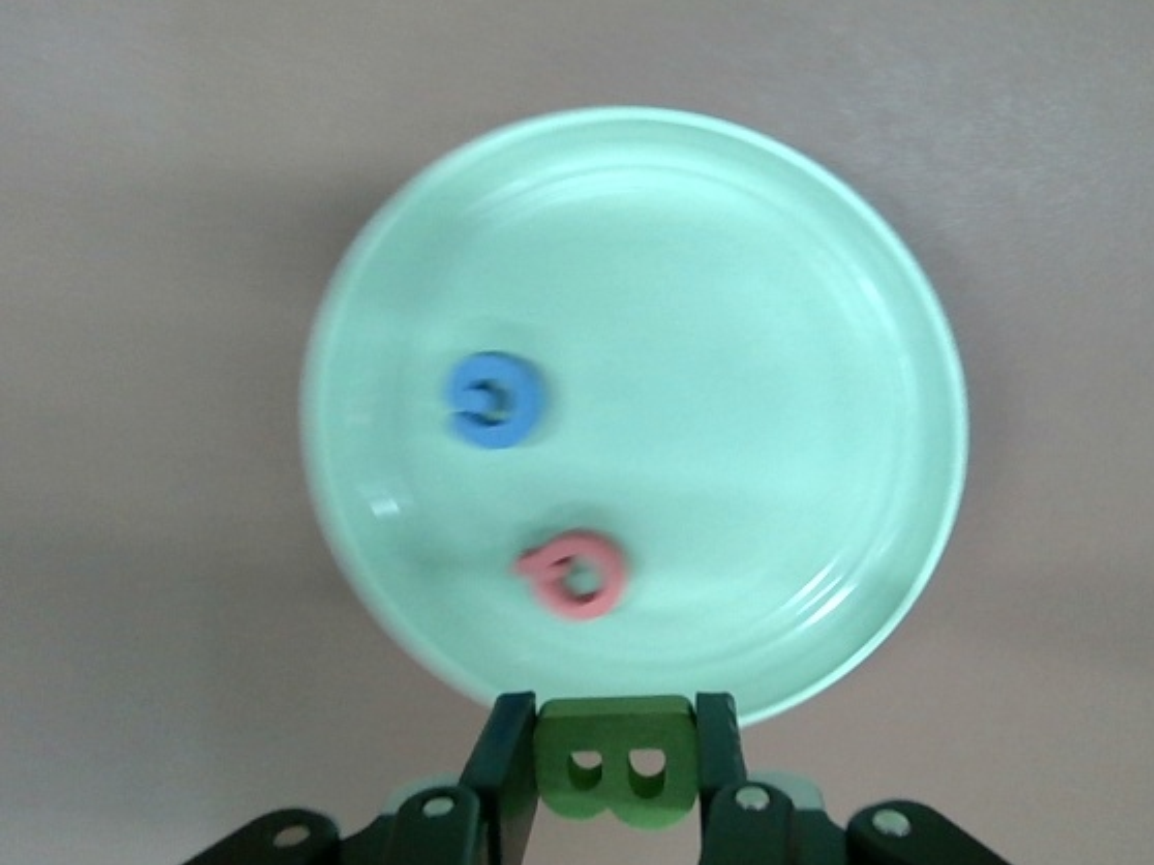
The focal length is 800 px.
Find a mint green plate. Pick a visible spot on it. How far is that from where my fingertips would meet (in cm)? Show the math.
Where the fingertips would meet: pixel (614, 735), depth ≈ 16.4 cm
Mint green plate: pixel (737, 342), depth ≈ 25.0 cm
Ahead = object depth - fingertip depth = 25.0 - 16.4 = 8.6 cm
Right of the fingertips ≈ 3.3 cm
Down from the fingertips ≈ -9.1 cm
Straight-line distance = sqrt(ahead^2 + right^2 + down^2) = sqrt(8.6^2 + 3.3^2 + (-9.1)^2) = 12.9 cm
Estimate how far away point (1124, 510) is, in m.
0.258
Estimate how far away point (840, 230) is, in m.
0.227
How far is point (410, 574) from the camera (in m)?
0.269
